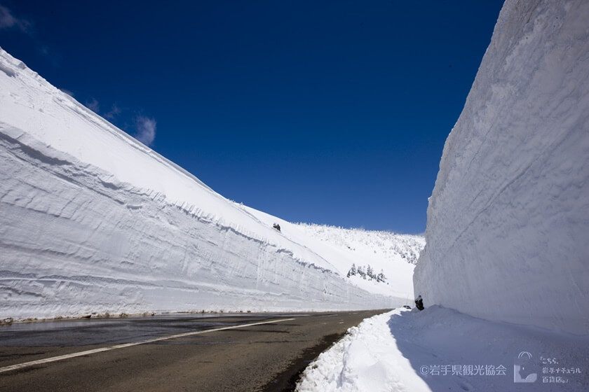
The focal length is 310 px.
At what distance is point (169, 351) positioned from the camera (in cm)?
504

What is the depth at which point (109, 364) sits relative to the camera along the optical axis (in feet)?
13.1

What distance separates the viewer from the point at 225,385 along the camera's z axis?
3.55 m

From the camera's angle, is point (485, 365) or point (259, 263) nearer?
point (485, 365)

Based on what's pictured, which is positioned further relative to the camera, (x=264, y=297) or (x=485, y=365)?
(x=264, y=297)

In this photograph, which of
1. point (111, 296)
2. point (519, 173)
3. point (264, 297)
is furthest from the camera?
point (264, 297)

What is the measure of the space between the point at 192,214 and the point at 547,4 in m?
18.6

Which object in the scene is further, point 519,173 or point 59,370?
point 519,173

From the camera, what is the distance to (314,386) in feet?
12.0

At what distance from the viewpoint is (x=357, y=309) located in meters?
44.5

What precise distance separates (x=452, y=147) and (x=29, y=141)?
593 inches

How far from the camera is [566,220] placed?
3.34 m

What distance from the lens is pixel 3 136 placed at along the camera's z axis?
10.4 m

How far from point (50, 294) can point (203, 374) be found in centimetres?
992

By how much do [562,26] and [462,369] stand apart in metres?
4.40

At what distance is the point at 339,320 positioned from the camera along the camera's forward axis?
14.0 m

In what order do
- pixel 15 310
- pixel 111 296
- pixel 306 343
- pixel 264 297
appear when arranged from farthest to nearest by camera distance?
pixel 264 297 → pixel 111 296 → pixel 15 310 → pixel 306 343

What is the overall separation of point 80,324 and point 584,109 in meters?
11.5

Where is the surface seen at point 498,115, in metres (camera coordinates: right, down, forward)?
(3.80, -1.51, 5.70)

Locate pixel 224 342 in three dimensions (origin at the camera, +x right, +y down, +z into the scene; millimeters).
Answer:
(-1438, 2998, 6246)

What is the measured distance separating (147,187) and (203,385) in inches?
592

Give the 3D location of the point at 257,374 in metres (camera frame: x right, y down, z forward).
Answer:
(-0.50, 2.42, 4.13)

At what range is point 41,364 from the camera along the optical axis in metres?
3.76
